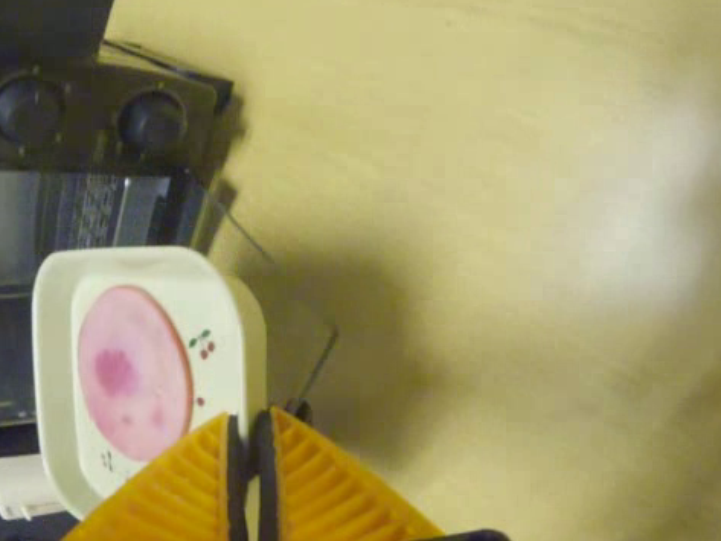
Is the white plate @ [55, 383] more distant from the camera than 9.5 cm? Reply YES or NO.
YES.
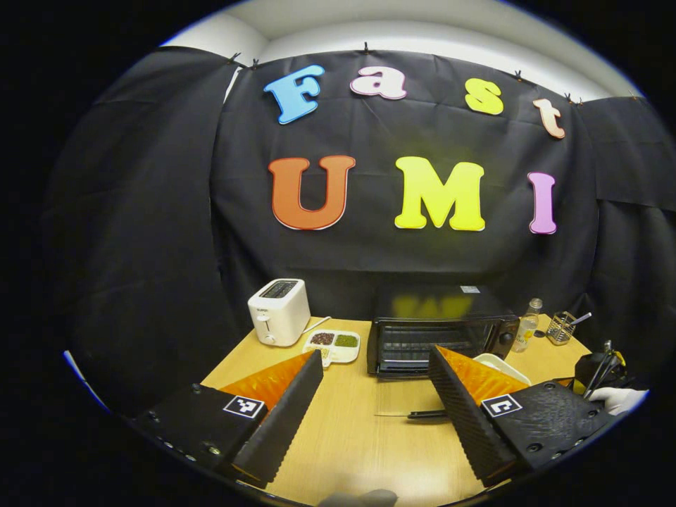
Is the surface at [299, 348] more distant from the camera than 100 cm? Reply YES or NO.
NO.
